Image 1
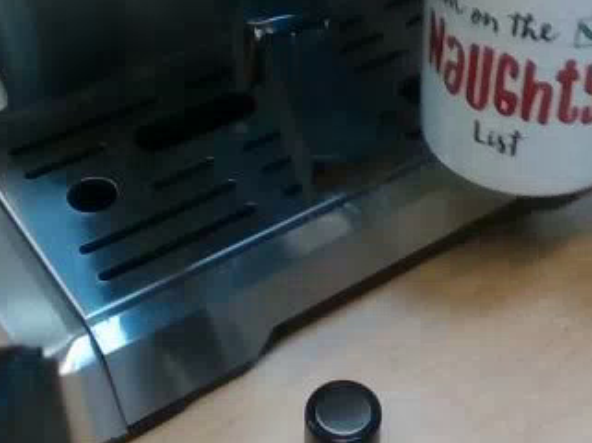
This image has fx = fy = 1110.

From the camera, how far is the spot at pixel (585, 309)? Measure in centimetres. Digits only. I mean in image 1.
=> 47.1
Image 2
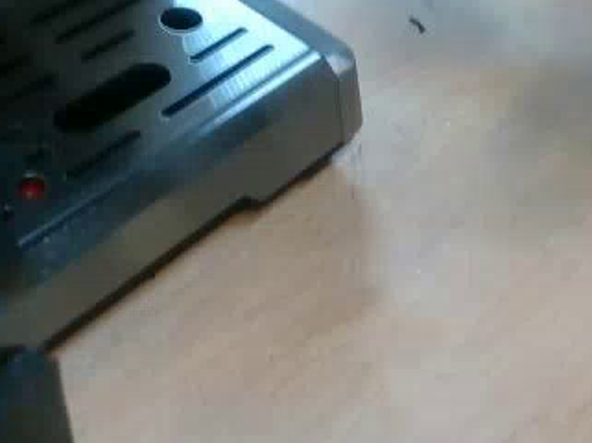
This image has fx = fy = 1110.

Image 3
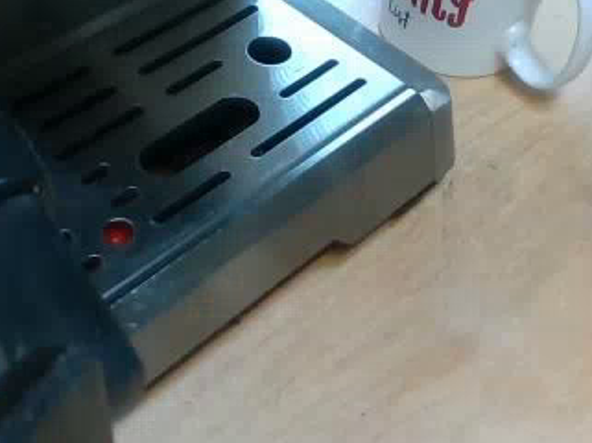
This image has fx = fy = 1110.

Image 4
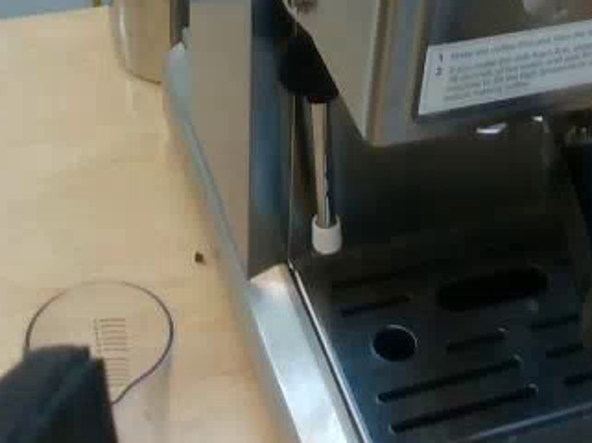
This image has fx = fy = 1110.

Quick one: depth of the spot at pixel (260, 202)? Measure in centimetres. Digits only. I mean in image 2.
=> 50.2
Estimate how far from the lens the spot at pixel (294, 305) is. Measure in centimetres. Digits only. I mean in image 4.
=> 49.5
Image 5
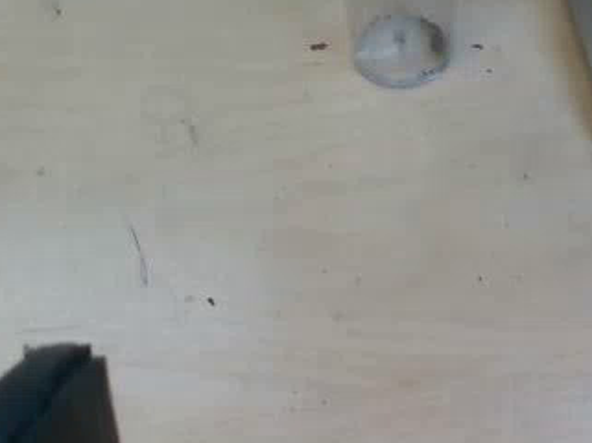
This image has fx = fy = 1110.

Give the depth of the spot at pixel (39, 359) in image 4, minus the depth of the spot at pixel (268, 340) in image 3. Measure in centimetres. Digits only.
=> -32.2
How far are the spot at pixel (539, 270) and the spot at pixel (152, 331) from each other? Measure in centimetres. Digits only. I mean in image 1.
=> 18.1
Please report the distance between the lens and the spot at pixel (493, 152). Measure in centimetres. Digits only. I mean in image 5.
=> 41.5
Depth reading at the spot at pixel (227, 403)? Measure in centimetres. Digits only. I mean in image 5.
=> 36.2
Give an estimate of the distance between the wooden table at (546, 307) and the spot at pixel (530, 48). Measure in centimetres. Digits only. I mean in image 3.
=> 14.7
